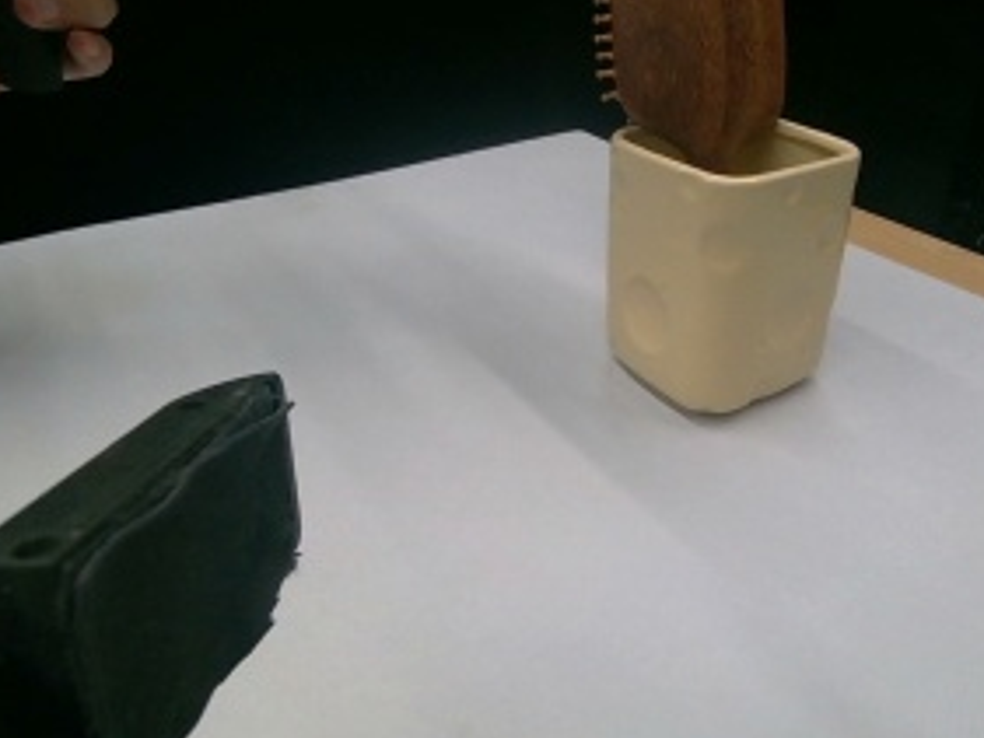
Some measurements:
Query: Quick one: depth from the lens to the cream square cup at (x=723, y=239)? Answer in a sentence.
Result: From the lens, the cream square cup at (x=723, y=239) is about 11.1 inches away.
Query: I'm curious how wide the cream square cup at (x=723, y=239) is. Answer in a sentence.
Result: The span of the cream square cup at (x=723, y=239) from edge to edge is 3.7 inches.
